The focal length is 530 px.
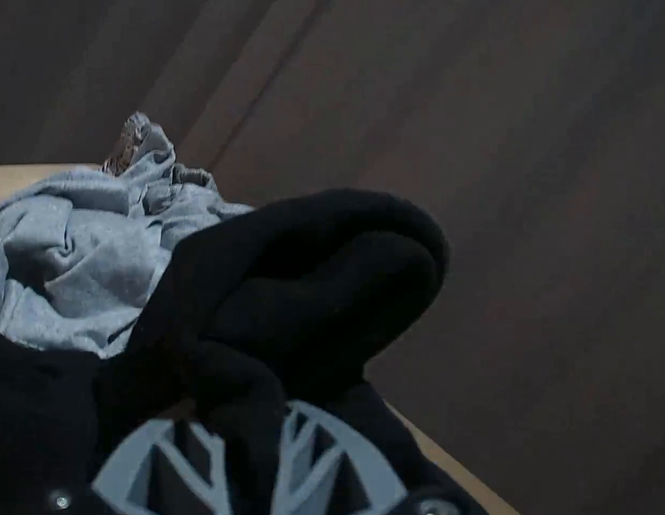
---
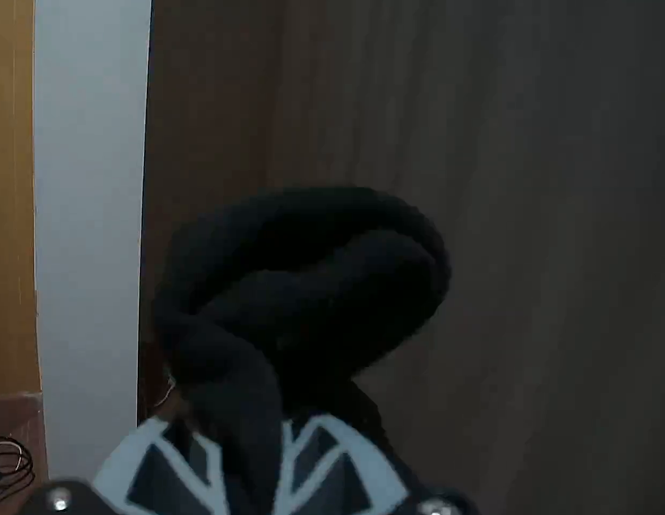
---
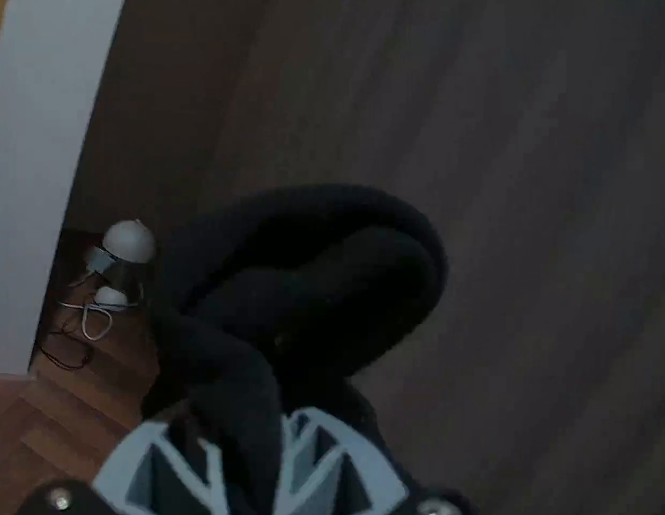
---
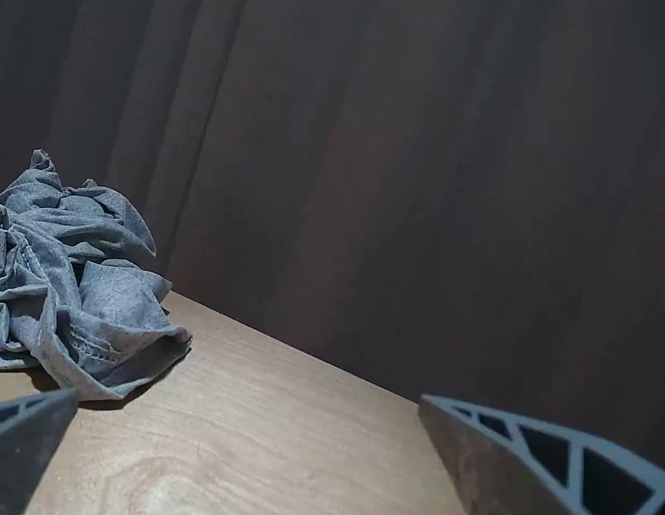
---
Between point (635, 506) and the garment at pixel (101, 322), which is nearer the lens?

Point (635, 506)

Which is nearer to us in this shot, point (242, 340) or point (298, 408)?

Point (298, 408)

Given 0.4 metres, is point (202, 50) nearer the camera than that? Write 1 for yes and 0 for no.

0

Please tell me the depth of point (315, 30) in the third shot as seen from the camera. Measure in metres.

1.606 metres

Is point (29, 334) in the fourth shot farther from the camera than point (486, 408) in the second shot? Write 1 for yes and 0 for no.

0

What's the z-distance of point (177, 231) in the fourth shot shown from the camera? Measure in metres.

0.932 metres

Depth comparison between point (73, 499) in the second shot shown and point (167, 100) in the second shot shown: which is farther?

Point (167, 100) in the second shot shown

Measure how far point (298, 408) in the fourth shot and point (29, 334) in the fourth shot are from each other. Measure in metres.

0.146 metres

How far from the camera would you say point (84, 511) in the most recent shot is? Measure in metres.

0.166 metres

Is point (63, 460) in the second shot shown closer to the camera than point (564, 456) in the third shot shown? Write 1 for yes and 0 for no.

0

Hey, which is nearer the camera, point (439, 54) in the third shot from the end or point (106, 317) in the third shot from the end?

Point (106, 317) in the third shot from the end

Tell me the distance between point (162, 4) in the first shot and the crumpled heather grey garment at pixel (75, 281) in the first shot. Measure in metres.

0.869 metres

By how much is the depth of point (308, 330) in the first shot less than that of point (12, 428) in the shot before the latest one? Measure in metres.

0.948 metres

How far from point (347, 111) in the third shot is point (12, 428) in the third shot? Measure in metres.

1.151 metres

